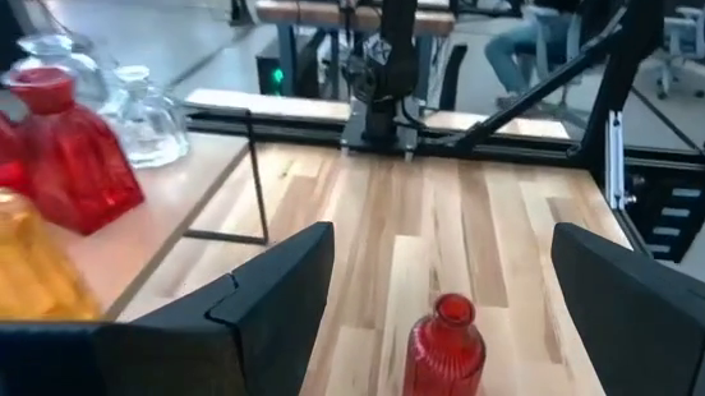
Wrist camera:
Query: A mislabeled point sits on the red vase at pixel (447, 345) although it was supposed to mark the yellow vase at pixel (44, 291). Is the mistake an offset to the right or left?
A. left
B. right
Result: B. right
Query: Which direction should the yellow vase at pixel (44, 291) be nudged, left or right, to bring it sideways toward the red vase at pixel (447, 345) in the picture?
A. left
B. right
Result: B. right
